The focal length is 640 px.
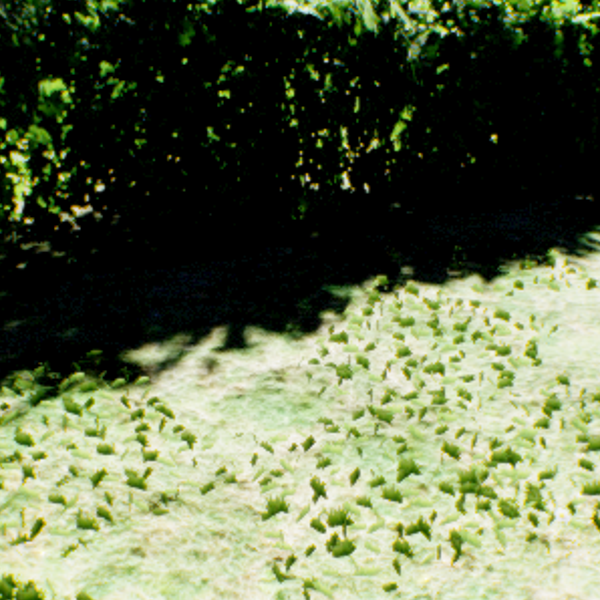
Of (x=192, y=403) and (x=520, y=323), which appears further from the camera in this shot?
(x=520, y=323)

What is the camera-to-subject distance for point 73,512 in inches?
117

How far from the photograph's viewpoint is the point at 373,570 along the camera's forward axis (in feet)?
8.96

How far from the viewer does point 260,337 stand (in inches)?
177

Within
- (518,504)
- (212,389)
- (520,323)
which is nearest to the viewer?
(518,504)

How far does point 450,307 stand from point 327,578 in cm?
285

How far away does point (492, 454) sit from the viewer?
134 inches

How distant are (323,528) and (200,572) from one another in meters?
0.62

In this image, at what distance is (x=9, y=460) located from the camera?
3093 mm

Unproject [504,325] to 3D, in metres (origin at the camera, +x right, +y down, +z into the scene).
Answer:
(1.42, 0.21, 4.52)

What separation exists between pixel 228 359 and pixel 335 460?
3.69 ft

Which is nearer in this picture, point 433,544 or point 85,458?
point 433,544

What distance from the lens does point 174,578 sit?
8.75ft

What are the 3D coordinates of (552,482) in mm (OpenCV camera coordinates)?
(1315, 966, 3281)

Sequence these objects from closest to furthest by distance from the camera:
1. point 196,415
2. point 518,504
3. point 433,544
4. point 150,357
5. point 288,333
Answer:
point 433,544
point 518,504
point 196,415
point 150,357
point 288,333

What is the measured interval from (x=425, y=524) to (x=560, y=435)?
1129 mm

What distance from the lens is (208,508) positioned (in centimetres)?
309

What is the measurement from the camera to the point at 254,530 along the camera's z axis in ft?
9.77

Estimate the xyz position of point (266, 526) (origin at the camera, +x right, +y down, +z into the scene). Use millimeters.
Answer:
(-163, 1111, 3008)

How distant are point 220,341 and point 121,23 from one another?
254cm

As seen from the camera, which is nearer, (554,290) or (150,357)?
(150,357)

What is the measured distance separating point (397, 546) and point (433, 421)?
3.48 feet

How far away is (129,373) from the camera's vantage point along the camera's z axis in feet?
12.8
